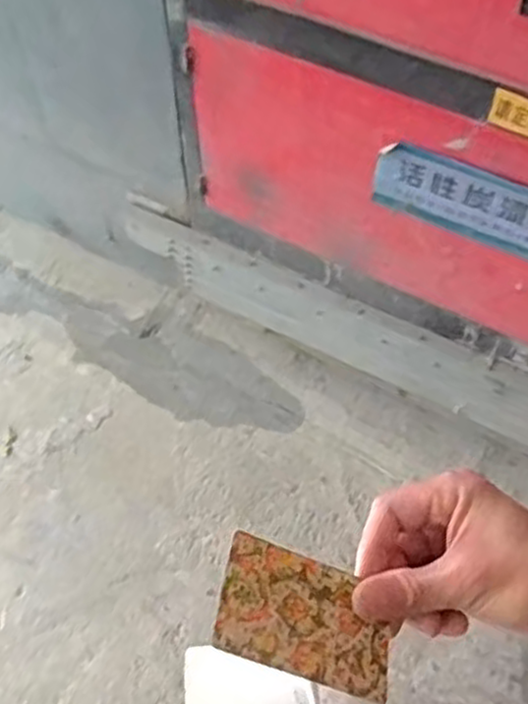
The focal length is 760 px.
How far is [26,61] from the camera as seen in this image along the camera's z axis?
4.560 feet

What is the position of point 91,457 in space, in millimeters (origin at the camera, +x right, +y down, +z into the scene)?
(-356, 220, 1548)

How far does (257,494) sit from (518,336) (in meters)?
0.578

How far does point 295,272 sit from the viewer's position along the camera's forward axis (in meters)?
1.436

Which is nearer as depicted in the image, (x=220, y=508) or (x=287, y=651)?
(x=287, y=651)

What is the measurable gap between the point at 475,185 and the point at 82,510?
0.946m

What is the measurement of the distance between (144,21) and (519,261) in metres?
0.665

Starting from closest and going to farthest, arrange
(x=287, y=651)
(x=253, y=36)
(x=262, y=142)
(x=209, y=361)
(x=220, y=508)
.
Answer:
1. (x=287, y=651)
2. (x=253, y=36)
3. (x=262, y=142)
4. (x=220, y=508)
5. (x=209, y=361)

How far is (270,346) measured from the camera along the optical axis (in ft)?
5.370

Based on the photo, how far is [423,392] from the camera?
1.455 m

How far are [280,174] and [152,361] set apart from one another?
0.570 meters

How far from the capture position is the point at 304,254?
1.412 m

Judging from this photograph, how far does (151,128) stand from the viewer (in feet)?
4.443

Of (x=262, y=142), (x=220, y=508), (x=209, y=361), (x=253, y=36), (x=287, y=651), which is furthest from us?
(x=209, y=361)

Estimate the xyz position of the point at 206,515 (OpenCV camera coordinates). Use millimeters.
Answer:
(-111, 320, 1449)

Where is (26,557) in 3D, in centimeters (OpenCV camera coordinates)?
(-45.3, 39.3, 140.5)

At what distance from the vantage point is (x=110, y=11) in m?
1.201

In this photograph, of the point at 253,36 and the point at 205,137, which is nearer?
the point at 253,36

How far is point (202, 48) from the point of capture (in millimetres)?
1168

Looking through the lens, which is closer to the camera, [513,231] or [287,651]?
[287,651]

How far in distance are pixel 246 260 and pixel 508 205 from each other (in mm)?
526

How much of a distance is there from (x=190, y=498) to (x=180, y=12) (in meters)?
0.848

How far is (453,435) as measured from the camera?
5.008 ft
